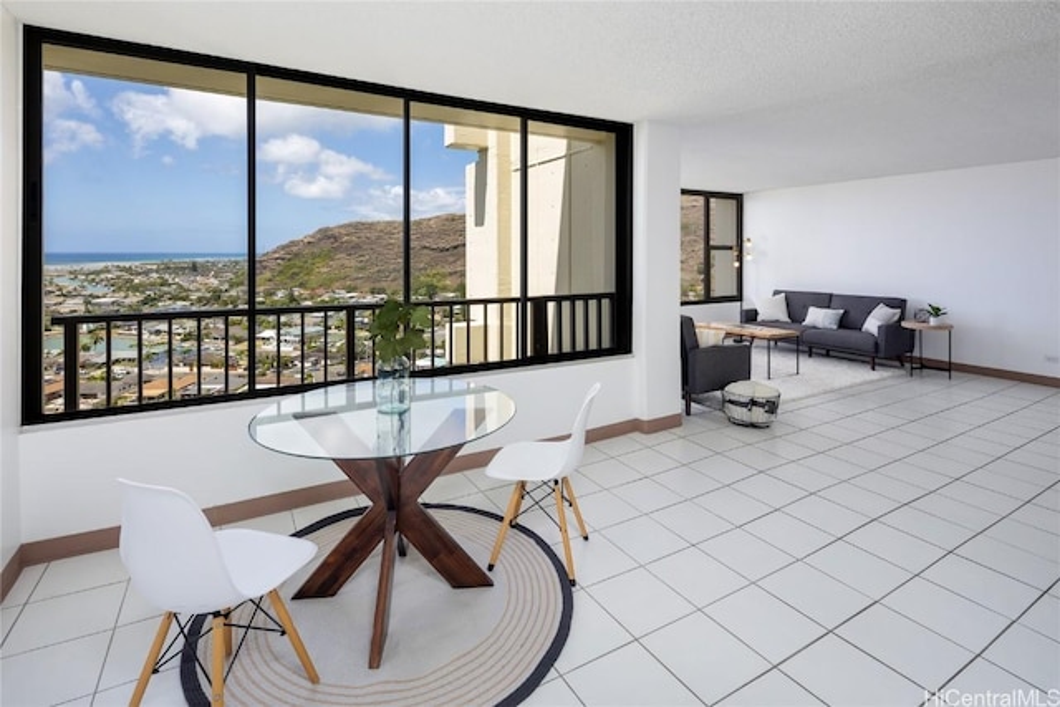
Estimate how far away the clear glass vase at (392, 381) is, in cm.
264.6
